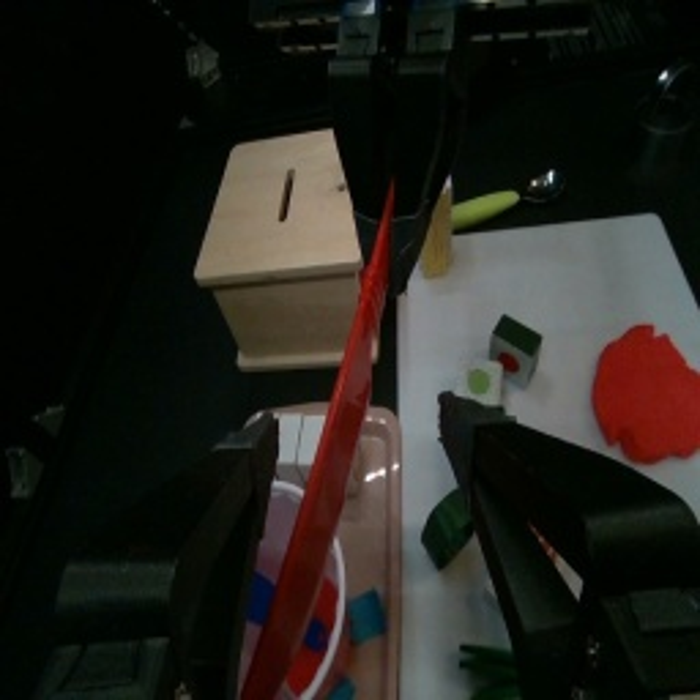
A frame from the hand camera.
[request] So how far away from us is the point at x=334, y=255 in this picture?
[A] 334mm
[B] 192mm
[C] 580mm
[reply] A
[request] Could you estimate how far the point at x=583, y=288 is from the camera?
[A] 396mm
[B] 790mm
[reply] A
[request] From the camera, how far is the point at x=433, y=466?
[A] 345mm
[B] 222mm
[C] 143mm
[D] 92mm
[reply] A
[request] At what distance from the camera does the point at x=332, y=356 appear?
[A] 695mm
[B] 408mm
[reply] B
